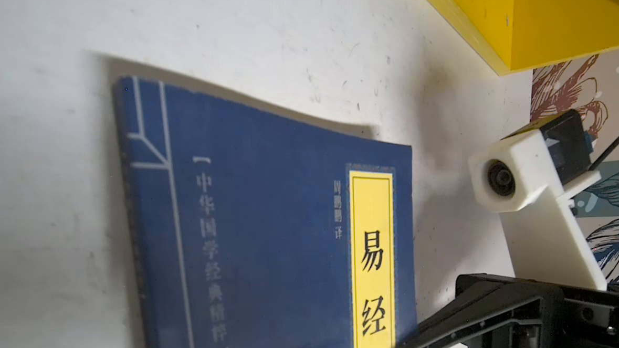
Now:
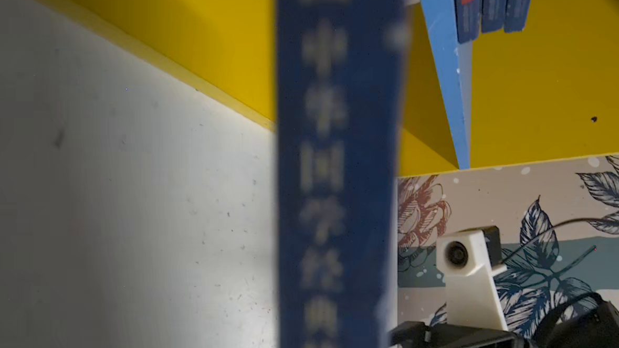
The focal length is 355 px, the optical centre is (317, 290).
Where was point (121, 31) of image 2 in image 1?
out of view
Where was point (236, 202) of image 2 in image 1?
[368, 89]
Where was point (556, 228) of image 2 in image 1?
out of view
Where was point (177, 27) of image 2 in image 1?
out of view
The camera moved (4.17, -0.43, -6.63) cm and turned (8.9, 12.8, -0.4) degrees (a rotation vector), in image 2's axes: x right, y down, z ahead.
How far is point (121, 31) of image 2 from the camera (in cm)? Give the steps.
In image 1: out of view, so can't triangulate
Depth ≈ 15.4 cm
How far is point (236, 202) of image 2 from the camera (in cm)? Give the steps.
In image 1: (368, 89)
Lens distortion: small, but non-square pixels can throw off triangulation
Depth ≈ 24.6 cm
